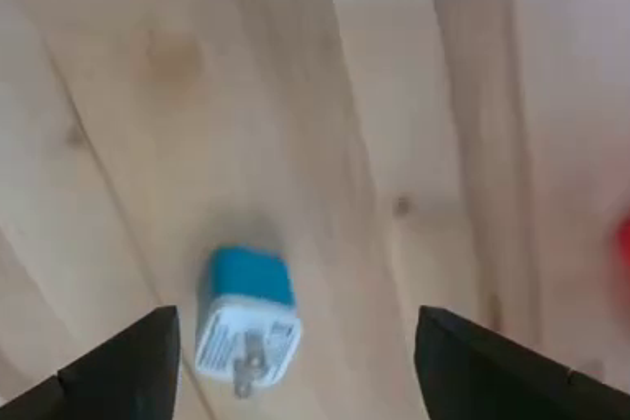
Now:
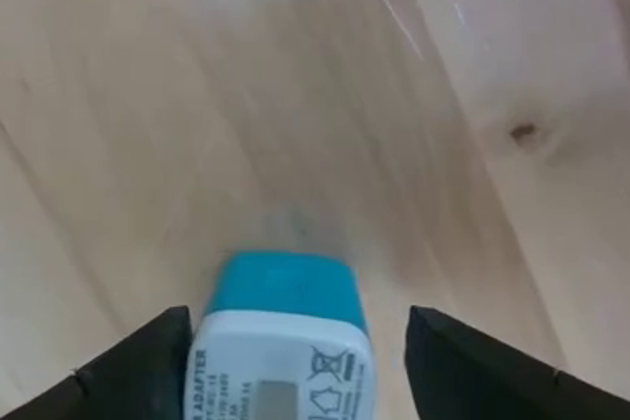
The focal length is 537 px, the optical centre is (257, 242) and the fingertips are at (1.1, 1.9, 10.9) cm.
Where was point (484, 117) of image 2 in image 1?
[385, 193]
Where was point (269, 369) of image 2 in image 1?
[249, 328]
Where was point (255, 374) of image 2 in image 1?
[242, 329]
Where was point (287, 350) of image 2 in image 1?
[260, 319]
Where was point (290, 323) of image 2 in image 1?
[262, 304]
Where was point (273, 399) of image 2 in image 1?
[249, 342]
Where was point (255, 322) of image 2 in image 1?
[244, 301]
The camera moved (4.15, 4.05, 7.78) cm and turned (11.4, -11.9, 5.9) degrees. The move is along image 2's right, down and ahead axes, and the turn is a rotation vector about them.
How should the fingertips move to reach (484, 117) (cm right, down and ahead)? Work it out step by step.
Same point in image 1: (385, 193)
Lens distortion: small
Without the rotation = (385, 193) rotated by (-11.4, 11.9, -5.9) degrees = (510, 281)
Disparity in y = 281 - 117 = 164 px
Pixels from centre = 281 - 242 = 39 px
Depth = (focal length * move down - pixels from centre * move ahead) / disparity = (537 * 4.05 - 39 * 7.78) / 164 = (2174.85 - 303.42) / 164 = 1871.43 / 164 = 11.4 cm
Right of the camera = (x - centre x) * depth / focal length = (484 - 257) * 11.4 / 537 = 4.8 cm
Down from the camera = (y - centre y) * depth / focal length = (117 - 242) * 11.4 / 537 = -2.7 cm
From the fingertips = (right, down, depth) - fingertips = (4.8, -2.7, 11.4) - (1.1, 1.9, 10.9) = (3.7, -4.6, 0.5) cm
Is that point where the fingertips would close? no
